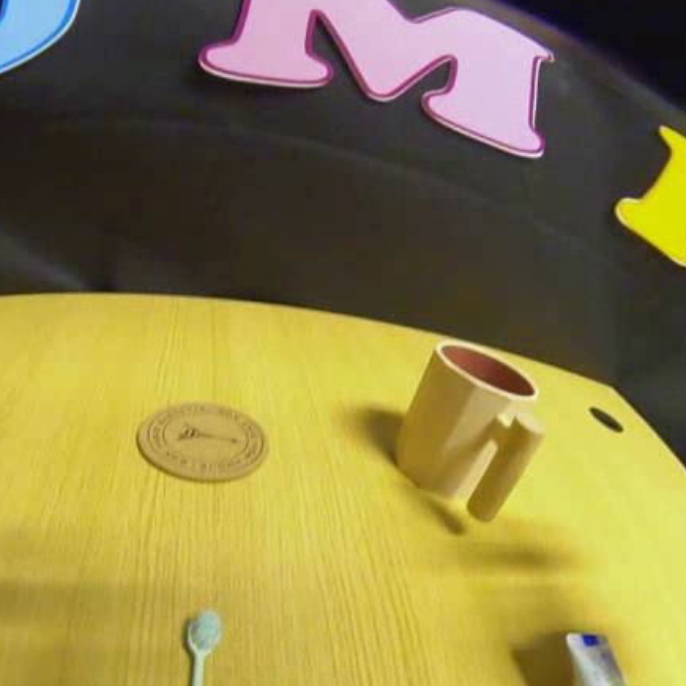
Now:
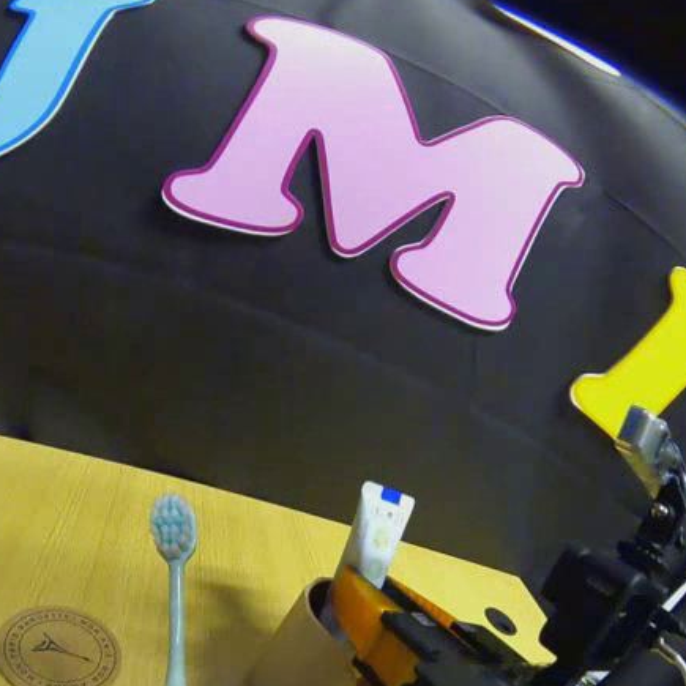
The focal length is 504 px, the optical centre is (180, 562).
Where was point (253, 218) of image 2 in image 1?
[288, 74]
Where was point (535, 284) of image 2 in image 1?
[552, 125]
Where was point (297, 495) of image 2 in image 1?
[389, 310]
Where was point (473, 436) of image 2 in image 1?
[540, 250]
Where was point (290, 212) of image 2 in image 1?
[320, 69]
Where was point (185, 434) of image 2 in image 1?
[268, 266]
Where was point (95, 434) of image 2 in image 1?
[178, 278]
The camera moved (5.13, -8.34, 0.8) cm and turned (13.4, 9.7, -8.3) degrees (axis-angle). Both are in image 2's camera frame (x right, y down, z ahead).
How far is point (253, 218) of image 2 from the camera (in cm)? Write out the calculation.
In image 1: (288, 74)
Lens distortion: too large to triangulate
Estimated depth ≈ 33.9 cm
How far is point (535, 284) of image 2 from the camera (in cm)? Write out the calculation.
In image 1: (552, 125)
Lens distortion: too large to triangulate
Estimated depth ≈ 34.6 cm
